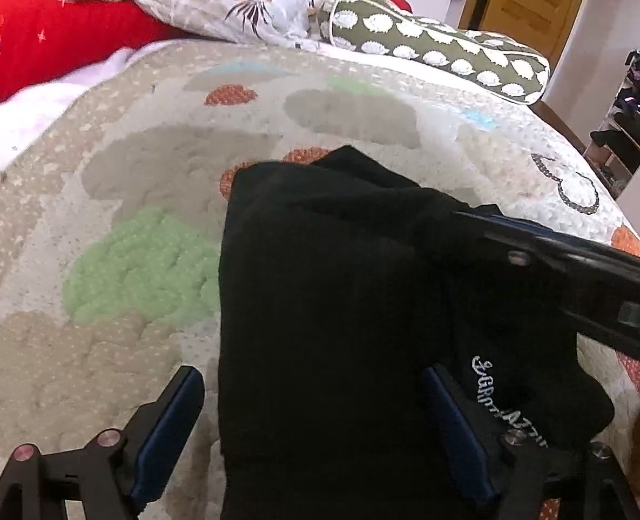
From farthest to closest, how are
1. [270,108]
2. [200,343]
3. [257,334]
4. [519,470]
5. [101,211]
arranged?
[270,108], [101,211], [200,343], [257,334], [519,470]

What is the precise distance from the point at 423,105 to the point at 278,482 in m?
0.37

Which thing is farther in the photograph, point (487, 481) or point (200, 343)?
point (200, 343)

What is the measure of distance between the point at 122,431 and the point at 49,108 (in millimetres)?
391

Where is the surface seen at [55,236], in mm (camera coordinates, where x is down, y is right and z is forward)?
(-18, -168, 164)

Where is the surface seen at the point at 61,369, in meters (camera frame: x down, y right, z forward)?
(0.050, -0.123, 0.117)

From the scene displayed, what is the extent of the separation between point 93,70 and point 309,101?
1.203ft

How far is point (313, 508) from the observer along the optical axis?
0.271 ft

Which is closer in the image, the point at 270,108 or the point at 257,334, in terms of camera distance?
the point at 257,334

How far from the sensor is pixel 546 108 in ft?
7.37

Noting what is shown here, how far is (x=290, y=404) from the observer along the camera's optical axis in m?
0.10

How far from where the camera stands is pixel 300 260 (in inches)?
4.80

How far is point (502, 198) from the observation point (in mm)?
250

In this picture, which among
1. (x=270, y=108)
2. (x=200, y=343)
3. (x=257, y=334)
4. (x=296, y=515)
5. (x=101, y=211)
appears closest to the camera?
(x=296, y=515)

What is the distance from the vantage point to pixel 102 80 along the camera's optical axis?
1.001 ft

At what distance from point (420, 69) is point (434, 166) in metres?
0.29

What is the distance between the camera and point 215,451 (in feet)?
0.37

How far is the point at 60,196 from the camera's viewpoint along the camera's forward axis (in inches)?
7.29

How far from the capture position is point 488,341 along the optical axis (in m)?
0.12

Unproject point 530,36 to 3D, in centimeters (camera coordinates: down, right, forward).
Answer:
(-183.7, 169.5, 183.3)

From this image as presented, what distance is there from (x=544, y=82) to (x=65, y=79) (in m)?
0.79

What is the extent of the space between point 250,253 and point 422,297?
0.07m

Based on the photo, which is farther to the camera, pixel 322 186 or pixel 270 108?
pixel 270 108
